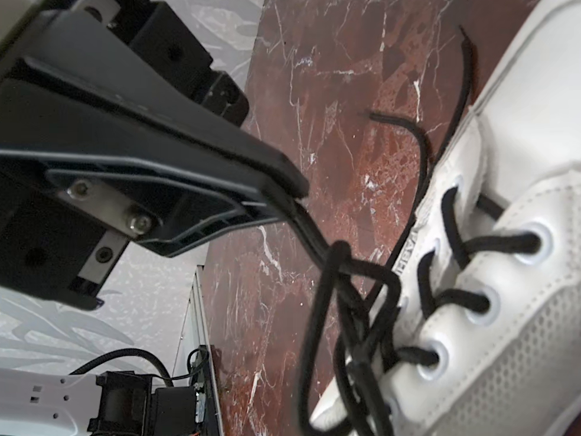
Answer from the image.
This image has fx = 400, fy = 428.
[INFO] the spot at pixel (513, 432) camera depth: 87 millimetres
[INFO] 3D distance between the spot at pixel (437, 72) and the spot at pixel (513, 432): 184 millimetres
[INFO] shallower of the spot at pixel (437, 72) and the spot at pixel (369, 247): The spot at pixel (437, 72)
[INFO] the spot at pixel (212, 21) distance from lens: 721 millimetres
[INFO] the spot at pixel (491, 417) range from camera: 86 millimetres
